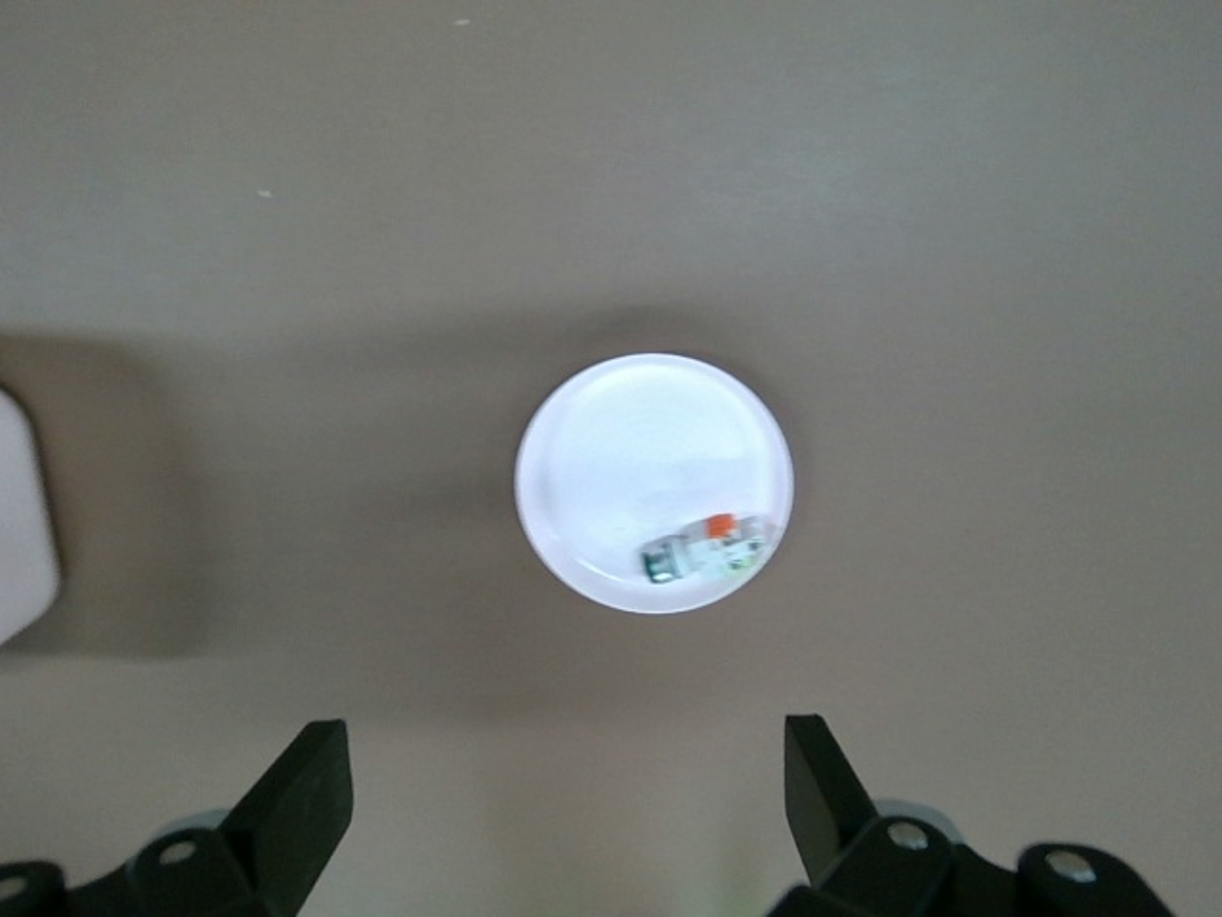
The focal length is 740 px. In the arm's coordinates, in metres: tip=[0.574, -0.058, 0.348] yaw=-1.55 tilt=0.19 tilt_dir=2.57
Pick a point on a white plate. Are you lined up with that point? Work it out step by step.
White plate: pixel (652, 444)
Going straight down, the gripper lands at: (647, 412)
Offset right in the picture ≈ 0.004 m
Offset up in the picture ≈ -0.022 m
Picture right, in the arm's axes = (cos(yaw), sin(yaw)) = (cos(-1.55), sin(-1.55)) = (0.021, -1.000)
Picture up, in the arm's axes = (-sin(yaw), cos(yaw)) = (1.000, 0.021)
Move = offset right × picture right + offset up × picture up = 0.004 × (0.021, -1.000) + (-0.022) × (1.000, 0.021) = (-0.022, -0.004) m
New position = tip + move = (0.574, -0.058) + (-0.022, -0.004) = (0.552, -0.062) m
Distance to move = √((-0.022)² + (-0.004)²) = 0.022 m
Lined up (within 0.02 m)? 0.022 ≥ 0.02, so no
